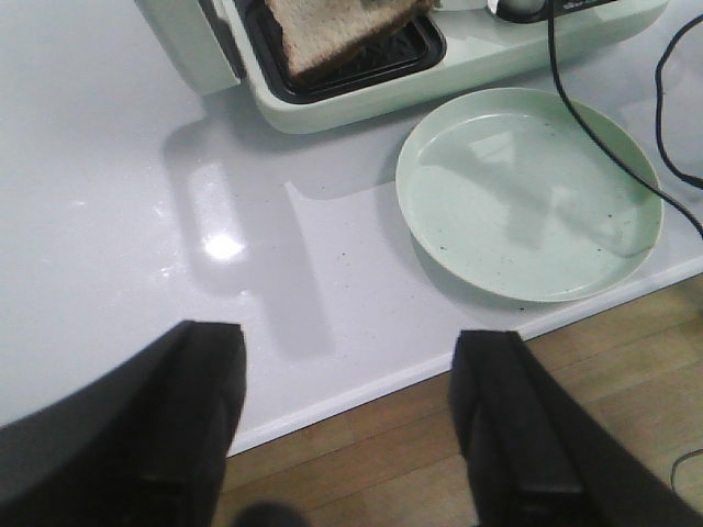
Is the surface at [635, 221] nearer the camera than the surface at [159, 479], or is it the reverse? surface at [159, 479]
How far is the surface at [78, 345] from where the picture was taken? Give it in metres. 0.36
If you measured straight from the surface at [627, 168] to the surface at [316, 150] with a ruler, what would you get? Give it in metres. 0.23
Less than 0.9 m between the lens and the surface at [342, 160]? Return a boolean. true
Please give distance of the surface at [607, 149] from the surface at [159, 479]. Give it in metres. 0.40
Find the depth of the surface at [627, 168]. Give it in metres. 0.39
